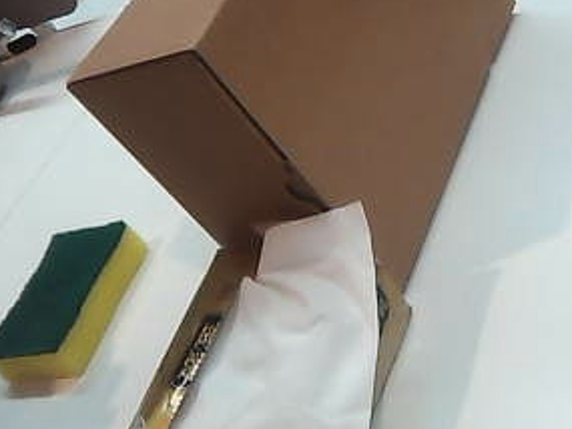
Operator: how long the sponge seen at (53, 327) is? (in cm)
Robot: It's 11.7 cm long.
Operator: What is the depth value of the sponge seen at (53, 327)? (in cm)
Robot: Close to 56.3 cm.
